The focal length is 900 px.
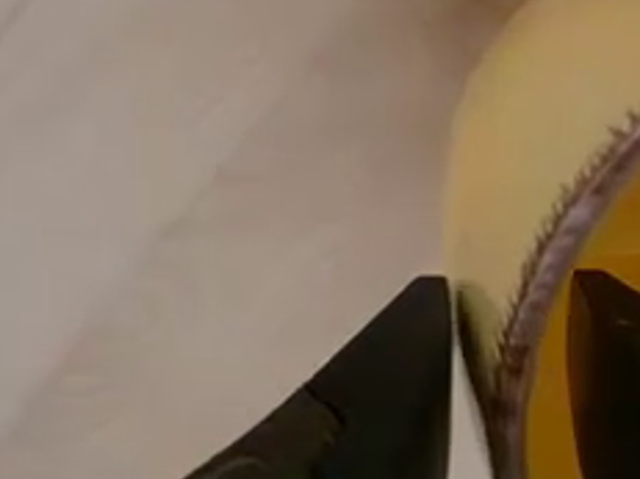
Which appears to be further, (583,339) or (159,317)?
(159,317)

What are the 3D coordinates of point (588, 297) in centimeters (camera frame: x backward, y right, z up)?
(-9.1, 2.8, -0.6)

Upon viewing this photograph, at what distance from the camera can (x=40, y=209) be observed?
0.614 ft

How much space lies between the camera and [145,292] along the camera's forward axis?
0.195m

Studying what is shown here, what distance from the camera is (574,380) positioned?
0.081m

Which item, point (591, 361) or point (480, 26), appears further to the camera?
point (480, 26)

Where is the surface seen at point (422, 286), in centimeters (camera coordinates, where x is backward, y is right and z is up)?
(-9.8, 1.1, -0.5)

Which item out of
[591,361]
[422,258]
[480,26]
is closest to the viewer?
[591,361]

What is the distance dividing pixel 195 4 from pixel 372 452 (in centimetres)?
12.5

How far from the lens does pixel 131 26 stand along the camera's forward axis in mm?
172

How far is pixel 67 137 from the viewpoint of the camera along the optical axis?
181mm

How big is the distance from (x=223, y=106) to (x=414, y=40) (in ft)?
0.131

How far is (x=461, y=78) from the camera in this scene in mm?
176

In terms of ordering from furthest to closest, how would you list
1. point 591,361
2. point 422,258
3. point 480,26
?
point 422,258, point 480,26, point 591,361

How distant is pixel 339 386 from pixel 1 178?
0.130 m

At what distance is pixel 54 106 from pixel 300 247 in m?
0.057

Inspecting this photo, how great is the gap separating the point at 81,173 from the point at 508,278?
0.122m

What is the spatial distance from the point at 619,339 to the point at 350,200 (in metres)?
0.109

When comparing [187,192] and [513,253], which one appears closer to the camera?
[513,253]

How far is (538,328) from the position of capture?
79mm

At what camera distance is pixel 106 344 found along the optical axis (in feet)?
0.656

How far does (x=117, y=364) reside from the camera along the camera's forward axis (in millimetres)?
202

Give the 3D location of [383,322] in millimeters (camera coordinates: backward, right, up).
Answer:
(-88, 6, -8)
